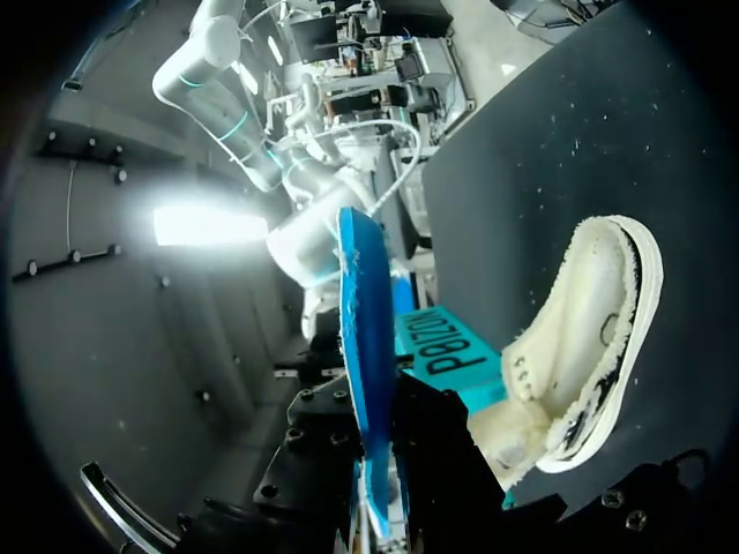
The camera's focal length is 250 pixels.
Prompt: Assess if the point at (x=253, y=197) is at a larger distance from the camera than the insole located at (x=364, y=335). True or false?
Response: True

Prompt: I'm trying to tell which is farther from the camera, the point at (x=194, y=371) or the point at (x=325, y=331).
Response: point at (x=194, y=371)

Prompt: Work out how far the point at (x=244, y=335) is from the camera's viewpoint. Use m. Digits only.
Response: 3.65

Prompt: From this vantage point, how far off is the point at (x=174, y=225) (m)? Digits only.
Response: 1.43

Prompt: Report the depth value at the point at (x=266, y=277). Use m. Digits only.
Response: 4.64

